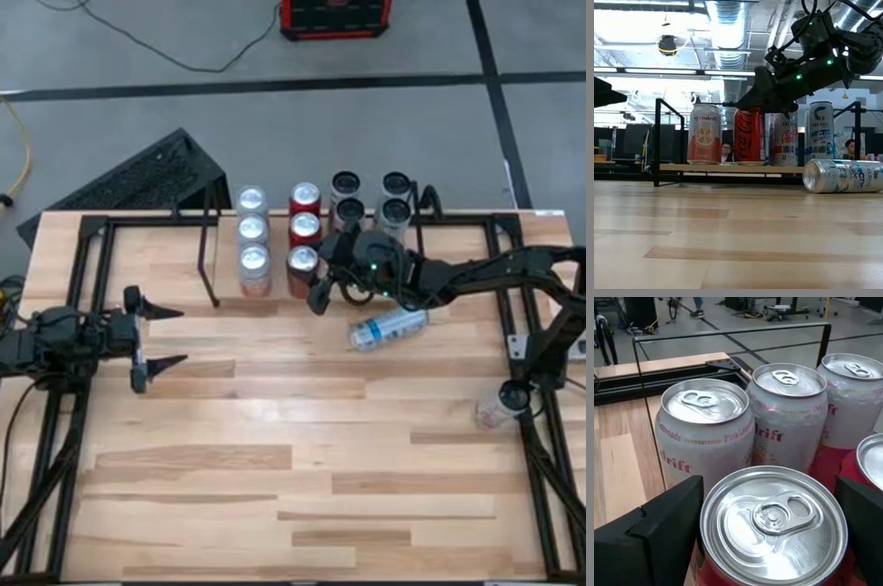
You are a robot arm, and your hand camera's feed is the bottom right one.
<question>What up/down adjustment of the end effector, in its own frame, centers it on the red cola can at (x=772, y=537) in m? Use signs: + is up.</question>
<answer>-0.004</answer>
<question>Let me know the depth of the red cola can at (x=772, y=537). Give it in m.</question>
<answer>0.087</answer>
